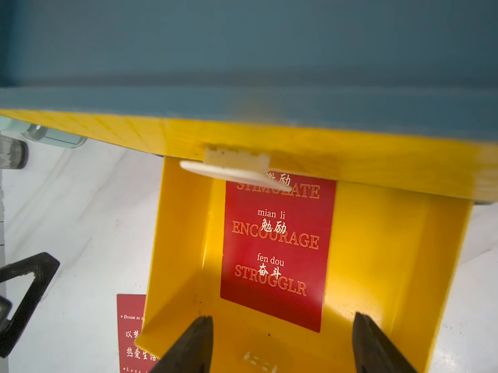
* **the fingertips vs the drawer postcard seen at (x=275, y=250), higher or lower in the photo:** Lower.
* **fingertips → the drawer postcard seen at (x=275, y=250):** 0.10 metres.
